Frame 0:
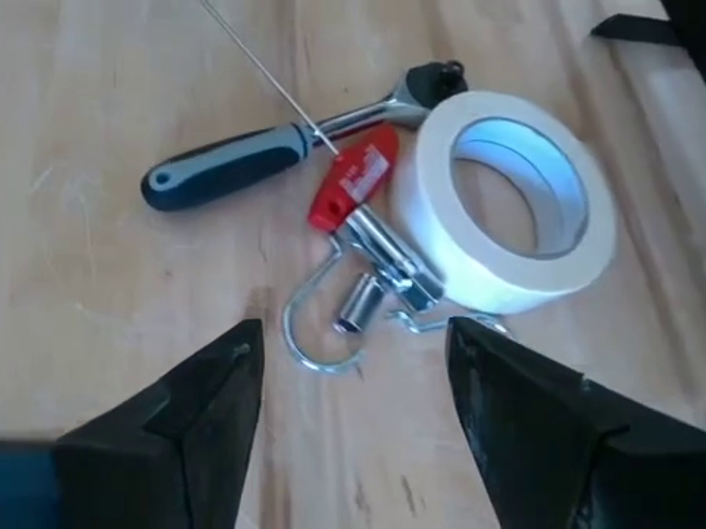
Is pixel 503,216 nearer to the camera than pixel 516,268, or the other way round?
pixel 516,268

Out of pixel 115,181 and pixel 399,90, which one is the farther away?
pixel 399,90

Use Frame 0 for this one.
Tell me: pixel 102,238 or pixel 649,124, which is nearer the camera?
pixel 102,238

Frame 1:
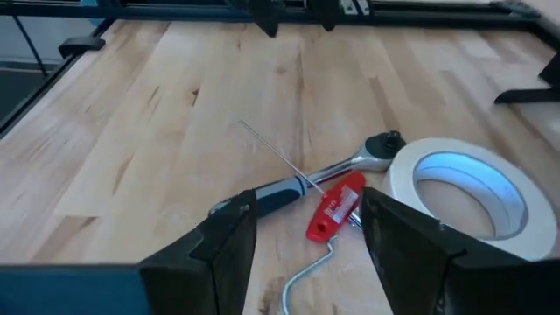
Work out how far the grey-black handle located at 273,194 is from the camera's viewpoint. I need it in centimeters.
23 centimeters

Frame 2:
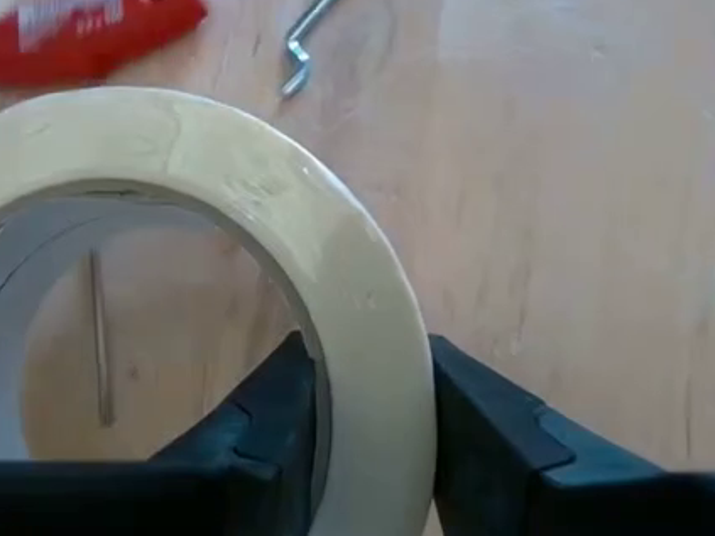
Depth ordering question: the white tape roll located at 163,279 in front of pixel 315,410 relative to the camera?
nope

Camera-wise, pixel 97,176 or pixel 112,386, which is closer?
pixel 97,176

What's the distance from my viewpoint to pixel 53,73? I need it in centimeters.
15 centimeters

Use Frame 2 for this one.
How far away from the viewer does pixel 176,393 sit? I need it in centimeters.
13 centimeters

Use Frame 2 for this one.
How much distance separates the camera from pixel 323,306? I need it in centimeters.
9 centimeters

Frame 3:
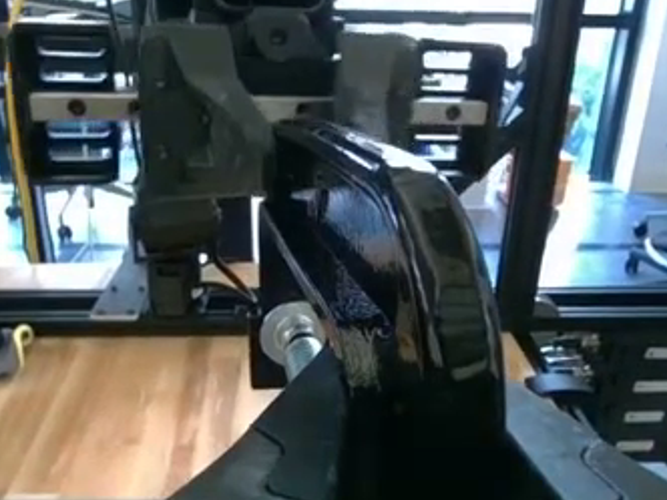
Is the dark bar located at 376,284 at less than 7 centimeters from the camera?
nope

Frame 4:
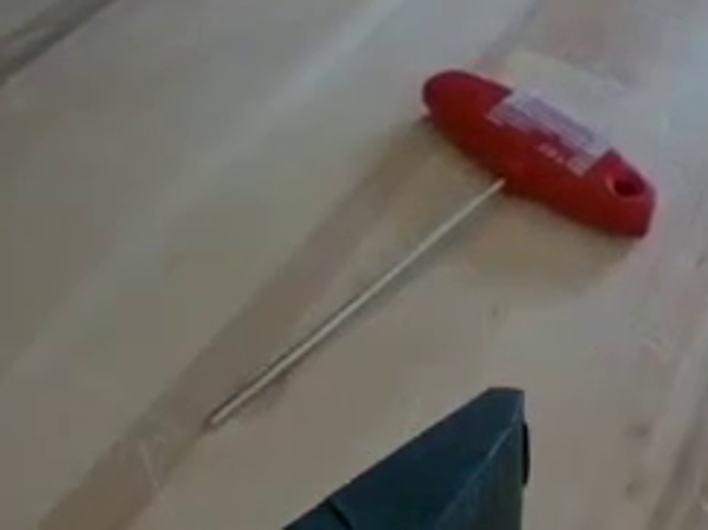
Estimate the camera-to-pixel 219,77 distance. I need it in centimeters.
30 centimeters

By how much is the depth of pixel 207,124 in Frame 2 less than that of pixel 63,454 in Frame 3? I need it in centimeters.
42 centimeters

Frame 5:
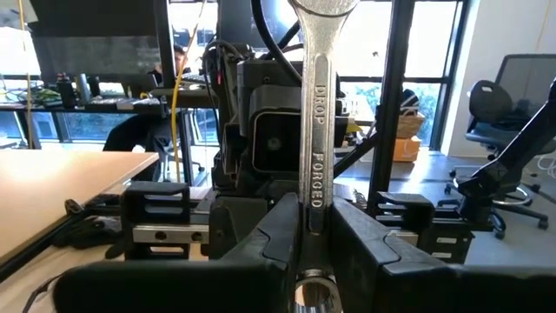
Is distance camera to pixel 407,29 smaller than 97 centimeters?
yep

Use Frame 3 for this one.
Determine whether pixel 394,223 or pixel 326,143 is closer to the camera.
pixel 394,223

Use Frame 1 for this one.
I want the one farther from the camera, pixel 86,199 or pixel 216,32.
pixel 216,32

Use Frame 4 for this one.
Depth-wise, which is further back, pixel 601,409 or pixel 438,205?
pixel 438,205

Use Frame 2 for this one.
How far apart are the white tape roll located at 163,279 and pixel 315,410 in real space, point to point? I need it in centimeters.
7 centimeters

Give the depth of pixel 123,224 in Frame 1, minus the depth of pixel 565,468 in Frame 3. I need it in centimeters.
16 centimeters

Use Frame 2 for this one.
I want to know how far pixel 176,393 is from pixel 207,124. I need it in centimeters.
7 centimeters

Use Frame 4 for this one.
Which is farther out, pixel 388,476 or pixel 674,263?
pixel 674,263

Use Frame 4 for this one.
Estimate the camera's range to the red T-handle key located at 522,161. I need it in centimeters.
25 centimeters

